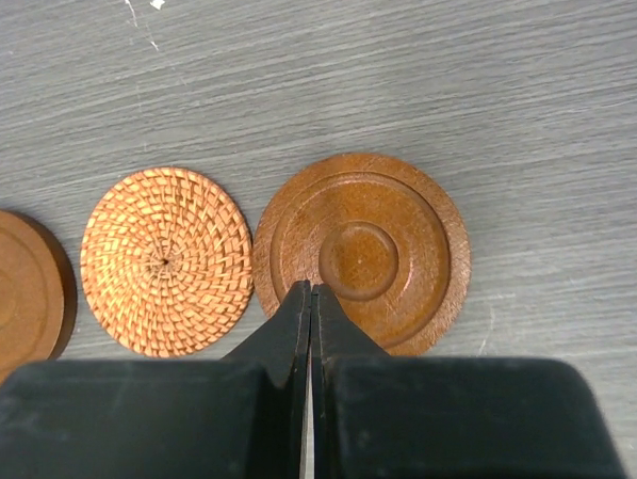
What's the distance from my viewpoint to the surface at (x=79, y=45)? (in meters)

0.247 meters.

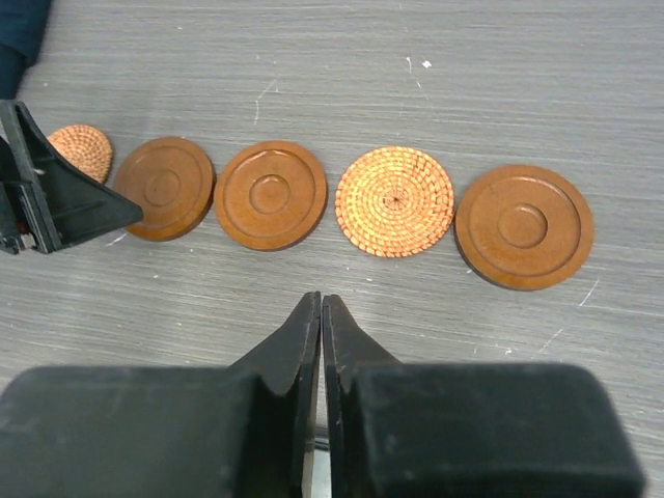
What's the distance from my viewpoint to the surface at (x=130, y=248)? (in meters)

0.403 meters.

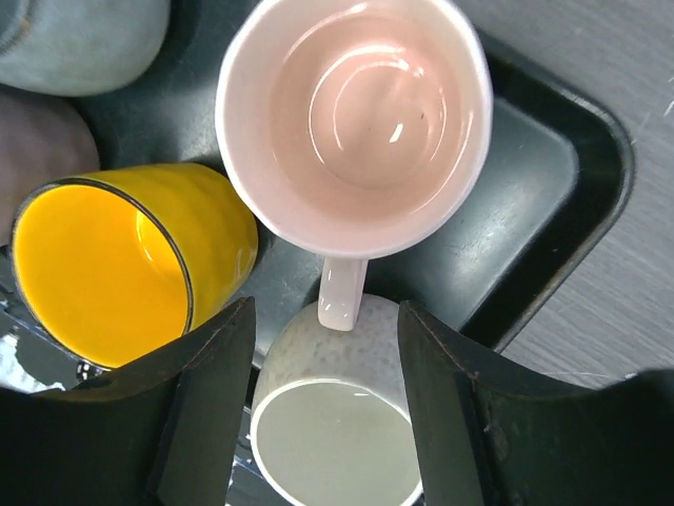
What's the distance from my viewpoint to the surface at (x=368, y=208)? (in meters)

0.160 meters.

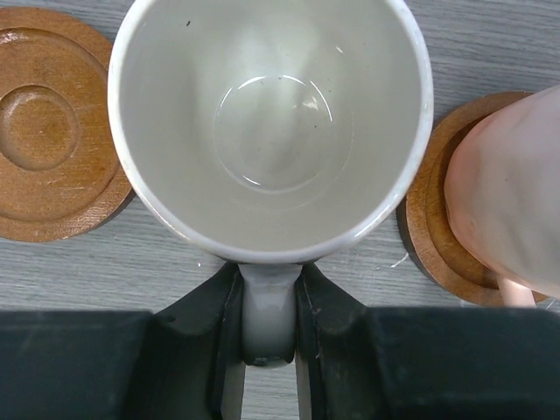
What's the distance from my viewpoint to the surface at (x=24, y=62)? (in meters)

0.161 meters.

